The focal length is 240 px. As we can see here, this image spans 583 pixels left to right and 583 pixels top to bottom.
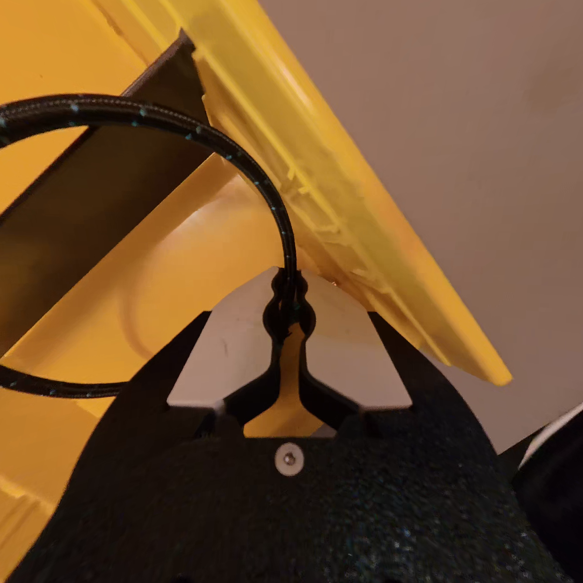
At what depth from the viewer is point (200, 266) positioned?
6.07 inches

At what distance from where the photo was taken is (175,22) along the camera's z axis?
0.223 ft

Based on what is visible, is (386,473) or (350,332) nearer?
(386,473)

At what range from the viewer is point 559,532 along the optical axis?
0.256 metres

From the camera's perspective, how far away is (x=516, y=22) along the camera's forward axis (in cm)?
14.4

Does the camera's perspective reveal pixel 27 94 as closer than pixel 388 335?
No

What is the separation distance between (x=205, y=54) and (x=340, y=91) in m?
0.105

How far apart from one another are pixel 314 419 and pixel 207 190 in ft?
0.473

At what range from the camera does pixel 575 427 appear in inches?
11.14

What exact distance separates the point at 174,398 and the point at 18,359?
166 mm

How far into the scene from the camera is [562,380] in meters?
0.215

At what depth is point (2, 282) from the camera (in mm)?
94

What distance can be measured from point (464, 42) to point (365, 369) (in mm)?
200

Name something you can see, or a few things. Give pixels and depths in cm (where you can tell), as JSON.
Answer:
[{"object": "yellow bin", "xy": [331, 202], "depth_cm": 7.6}, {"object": "cable", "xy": [202, 132]}]

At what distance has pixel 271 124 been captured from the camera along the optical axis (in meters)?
0.069

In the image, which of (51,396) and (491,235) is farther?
(491,235)

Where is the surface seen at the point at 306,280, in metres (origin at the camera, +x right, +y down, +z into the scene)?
(0.007, -0.005, 0.113)

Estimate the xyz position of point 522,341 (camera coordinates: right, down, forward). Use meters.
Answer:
(0.189, 0.041, 0.201)
